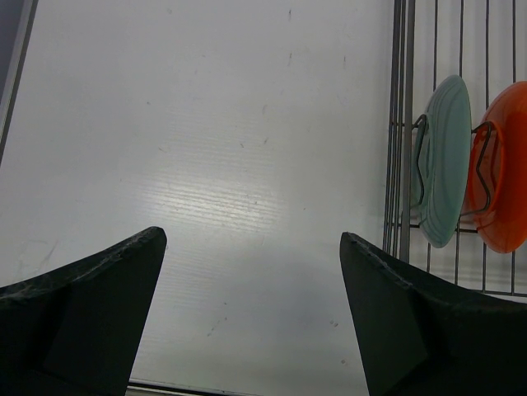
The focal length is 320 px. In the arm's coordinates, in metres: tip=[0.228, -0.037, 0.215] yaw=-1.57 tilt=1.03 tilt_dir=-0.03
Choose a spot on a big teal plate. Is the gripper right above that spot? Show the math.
Big teal plate: at (443, 135)
Going straight down, the gripper lands at: (249, 243)
Gap right in the image ≈ 0.143 m
Gap up in the image ≈ 0.079 m
Image right, in the arm's axes = (cos(yaw), sin(yaw)) = (cos(-1.57), sin(-1.57)) = (0.001, -1.000)
Image up, in the arm's axes = (-sin(yaw), cos(yaw)) = (1.000, 0.001)
Move = gap right × image right + gap up × image up = 0.143 × (0.001, -1.000) + 0.079 × (1.000, 0.001) = (0.079, -0.143) m
Target = tip + move = (0.228, -0.037) + (0.079, -0.143) = (0.307, -0.180) m
Distance to move = √(0.079² + (-0.143)²) = 0.163 m
Lined up (within 0.02 m)? 0.163 ≥ 0.02, so no
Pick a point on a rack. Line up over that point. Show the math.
Rack: at (464, 37)
Going straight down, the gripper lands at: (249, 243)
Gap right in the image ≈ 0.249 m
Gap up in the image ≈ 0.243 m
Image right, in the arm's axes = (cos(yaw), sin(yaw)) = (cos(-1.57), sin(-1.57)) = (0.001, -1.000)
Image up, in the arm's axes = (-sin(yaw), cos(yaw)) = (1.000, 0.001)
Move = gap right × image right + gap up × image up = 0.249 × (0.001, -1.000) + 0.243 × (1.000, 0.001) = (0.243, -0.249) m
Target = tip + move = (0.228, -0.037) + (0.243, -0.249) = (0.471, -0.286) m
Distance to move = √(0.243² + (-0.249)²) = 0.348 m
Lined up before the move (within 0.02 m)? 0.348 ≥ 0.02, so no
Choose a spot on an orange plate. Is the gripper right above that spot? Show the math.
Orange plate: at (502, 224)
Going straight down, the gripper lands at: (249, 243)
Gap right in the image ≈ 0.204 m
Gap up in the image ≈ 0.015 m
Image right, in the arm's axes = (cos(yaw), sin(yaw)) = (cos(-1.57), sin(-1.57)) = (0.001, -1.000)
Image up, in the arm's axes = (-sin(yaw), cos(yaw)) = (1.000, 0.001)
Move = gap right × image right + gap up × image up = 0.204 × (0.001, -1.000) + 0.015 × (1.000, 0.001) = (0.015, -0.204) m
Target = tip + move = (0.228, -0.037) + (0.015, -0.204) = (0.243, -0.241) m
Distance to move = √(0.015² + (-0.204)²) = 0.205 m
Lined up (within 0.02 m)? 0.205 ≥ 0.02, so no
